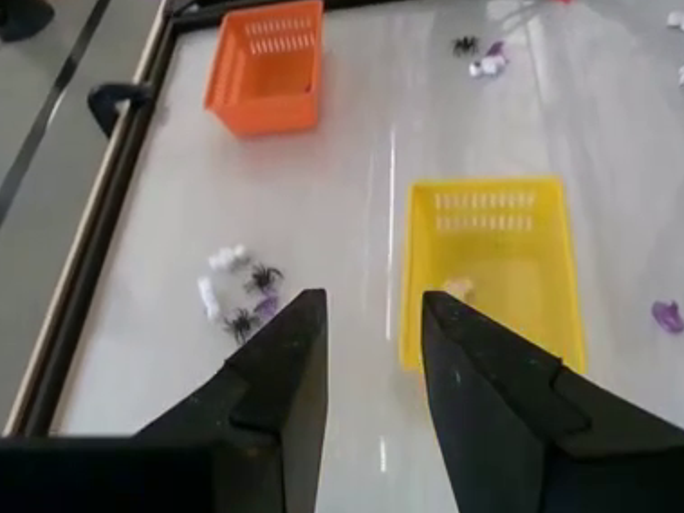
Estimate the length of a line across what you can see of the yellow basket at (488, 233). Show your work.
True span ≈ 11.4 cm
Edge pixels: (404, 272), (574, 275)
Span in pixels = sqrt((574 - 404)^2 + (275 - 272)^2) = 170 px
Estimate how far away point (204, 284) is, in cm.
49.8
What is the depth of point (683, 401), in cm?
37.7
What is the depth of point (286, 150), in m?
0.59
